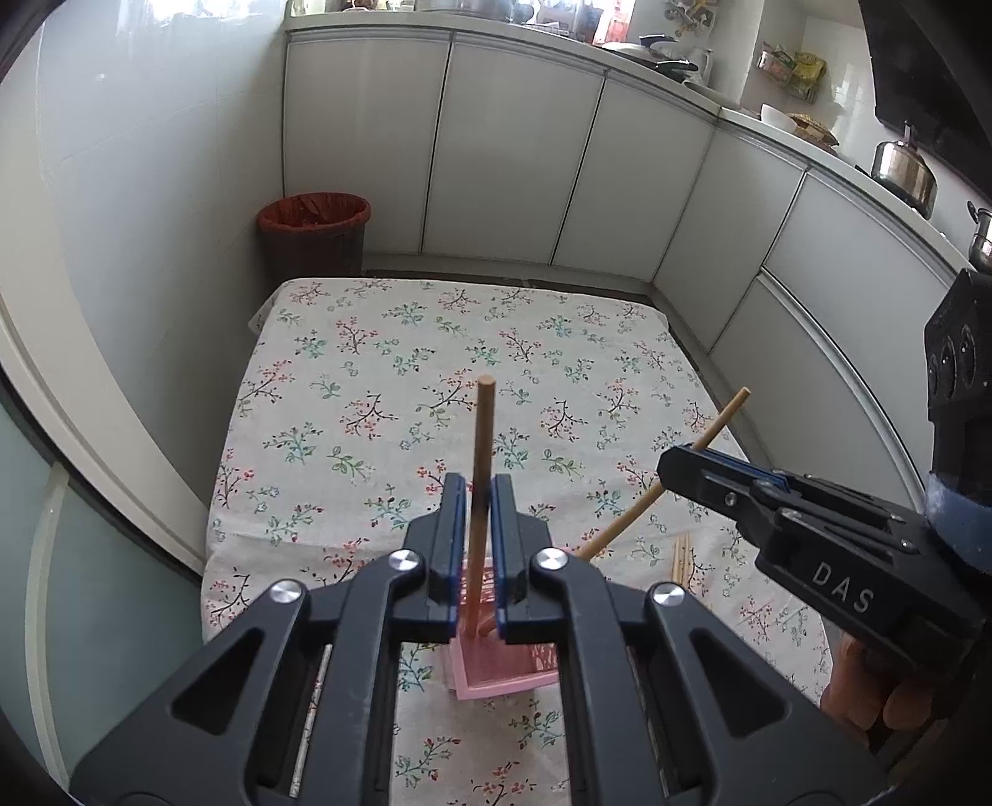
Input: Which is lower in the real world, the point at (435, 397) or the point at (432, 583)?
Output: It's the point at (435, 397).
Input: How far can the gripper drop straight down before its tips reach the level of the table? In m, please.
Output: The tips are 0.176 meters up.
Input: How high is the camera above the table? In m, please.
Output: It's 0.295 meters up.
